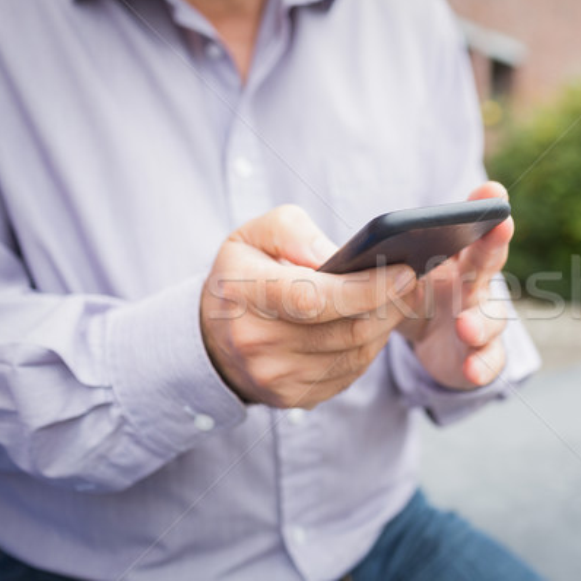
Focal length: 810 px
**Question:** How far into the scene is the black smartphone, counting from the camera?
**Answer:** 18.5 inches.

